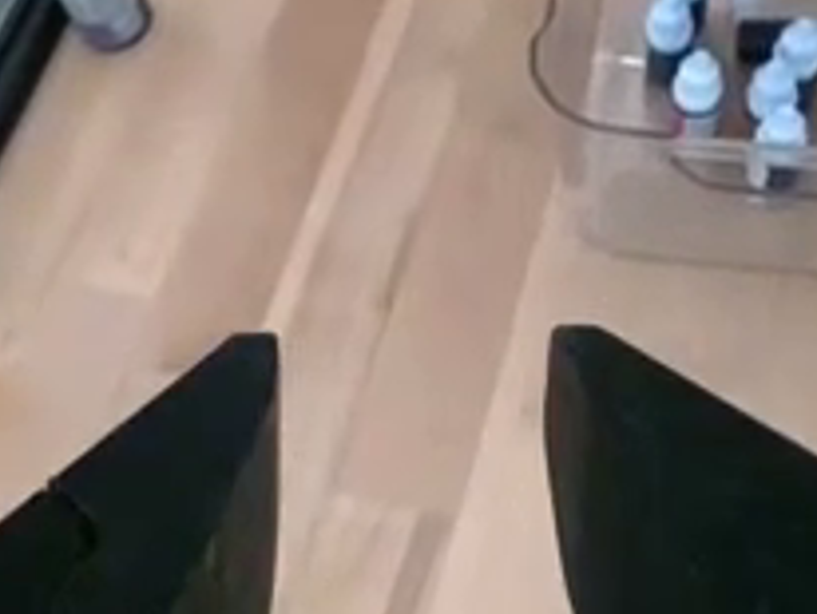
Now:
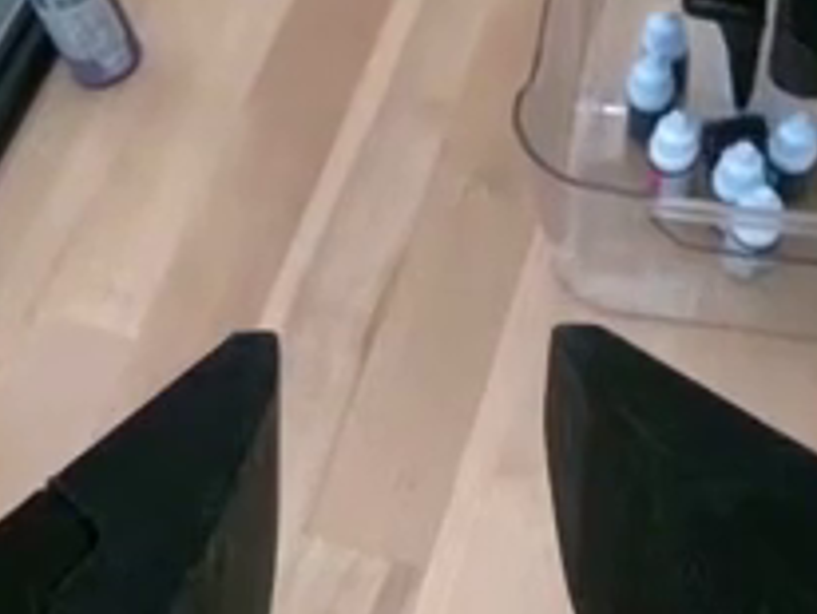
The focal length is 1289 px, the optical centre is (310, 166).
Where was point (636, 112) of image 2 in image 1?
[656, 55]
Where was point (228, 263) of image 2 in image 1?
[246, 221]
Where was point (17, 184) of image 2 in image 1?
[33, 151]
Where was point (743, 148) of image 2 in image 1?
[768, 69]
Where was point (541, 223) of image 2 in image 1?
[560, 168]
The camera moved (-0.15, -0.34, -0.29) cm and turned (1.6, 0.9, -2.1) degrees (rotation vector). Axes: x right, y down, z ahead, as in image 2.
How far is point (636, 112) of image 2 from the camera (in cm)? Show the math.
In image 1: (656, 55)
Lens distortion: small
Corrected for the turn = (656, 55) rotated by (-1.6, -0.9, 2.1) degrees = (637, 104)
Disparity in y = 104 - 112 = -8 px, too small to triangulate
Estimated depth ~ 52.3 cm
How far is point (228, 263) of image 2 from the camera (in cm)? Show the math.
In image 1: (246, 221)
Lens distortion: small
Corrected for the turn = (246, 221) rotated by (-1.6, -0.9, 2.1) degrees = (223, 254)
Disparity in y = 254 - 263 = -9 px, too small to triangulate
Estimated depth ~ 53.6 cm
